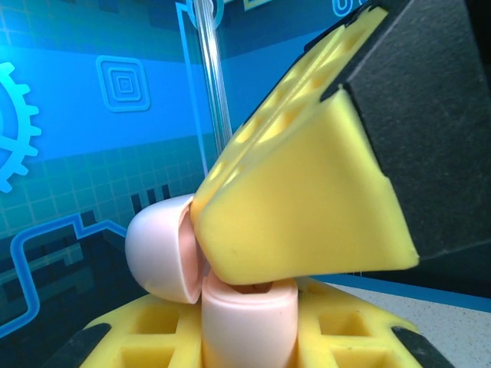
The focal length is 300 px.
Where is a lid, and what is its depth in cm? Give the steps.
Pixel: (157, 249)
Edges: (155, 203), (173, 300)
Size in the image = sqrt((173 - 155)^2 + (300 - 203)^2) = 99 px
Real size ≈ 2.0 cm
Depth = focal length * real size / size in the image = 300 * 2.0 / 99 = 6.1 cm
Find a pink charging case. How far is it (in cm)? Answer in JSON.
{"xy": [247, 326], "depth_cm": 5.2}
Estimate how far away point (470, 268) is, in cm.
61.7
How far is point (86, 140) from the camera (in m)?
0.584
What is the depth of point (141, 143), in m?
0.684
